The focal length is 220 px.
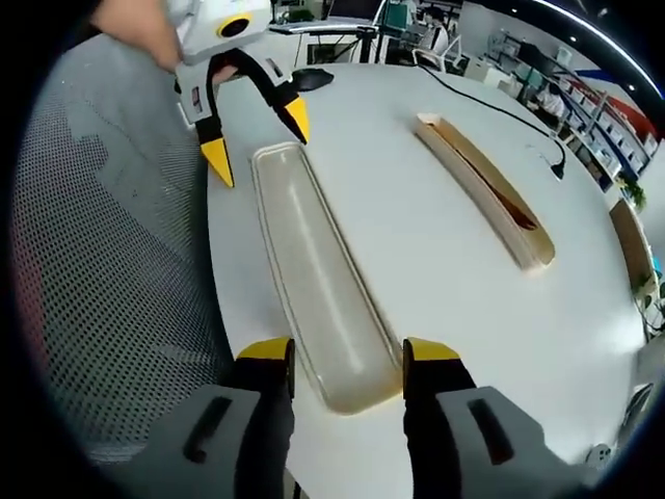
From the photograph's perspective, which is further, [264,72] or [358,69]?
[358,69]

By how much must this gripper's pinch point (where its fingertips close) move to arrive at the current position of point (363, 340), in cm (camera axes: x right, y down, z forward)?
(0.1, 0.6, 0.1)

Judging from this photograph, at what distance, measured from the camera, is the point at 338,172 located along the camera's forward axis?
0.675ft

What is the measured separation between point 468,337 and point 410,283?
0.062 m

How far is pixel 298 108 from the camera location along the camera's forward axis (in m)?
0.181

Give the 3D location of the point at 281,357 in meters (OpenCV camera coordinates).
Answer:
(-0.027, 0.050, 0.084)

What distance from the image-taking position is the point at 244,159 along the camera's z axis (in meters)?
0.211

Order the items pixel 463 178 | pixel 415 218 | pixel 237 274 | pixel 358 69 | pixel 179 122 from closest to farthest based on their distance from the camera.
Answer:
pixel 237 274, pixel 415 218, pixel 463 178, pixel 179 122, pixel 358 69

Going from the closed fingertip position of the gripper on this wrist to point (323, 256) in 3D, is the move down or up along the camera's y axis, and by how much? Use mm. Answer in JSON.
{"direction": "up", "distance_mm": 46}

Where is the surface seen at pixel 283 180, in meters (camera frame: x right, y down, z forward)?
(-0.056, -0.058, 0.194)

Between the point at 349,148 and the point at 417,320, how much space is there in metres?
0.187

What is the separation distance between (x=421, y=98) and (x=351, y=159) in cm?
28.1

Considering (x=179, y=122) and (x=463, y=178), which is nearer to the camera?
(x=463, y=178)

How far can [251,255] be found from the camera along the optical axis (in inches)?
6.07

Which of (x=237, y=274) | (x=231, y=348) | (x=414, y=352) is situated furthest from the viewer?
(x=237, y=274)

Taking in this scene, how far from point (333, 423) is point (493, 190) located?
0.857ft

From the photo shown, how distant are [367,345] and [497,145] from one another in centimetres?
38.5

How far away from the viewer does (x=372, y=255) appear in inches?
6.35

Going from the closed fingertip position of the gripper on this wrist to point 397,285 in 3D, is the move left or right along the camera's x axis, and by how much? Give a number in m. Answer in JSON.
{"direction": "right", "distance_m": 0.027}

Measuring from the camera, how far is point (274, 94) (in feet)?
0.540

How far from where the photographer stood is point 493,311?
142mm

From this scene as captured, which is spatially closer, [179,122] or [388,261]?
[388,261]

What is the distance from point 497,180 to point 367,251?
0.183 meters

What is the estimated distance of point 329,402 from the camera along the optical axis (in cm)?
10.6

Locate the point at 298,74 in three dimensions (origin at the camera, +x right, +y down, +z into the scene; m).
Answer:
(-0.079, -0.299, 0.301)

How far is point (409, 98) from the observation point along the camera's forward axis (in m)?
0.339

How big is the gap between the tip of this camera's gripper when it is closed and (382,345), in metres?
0.017
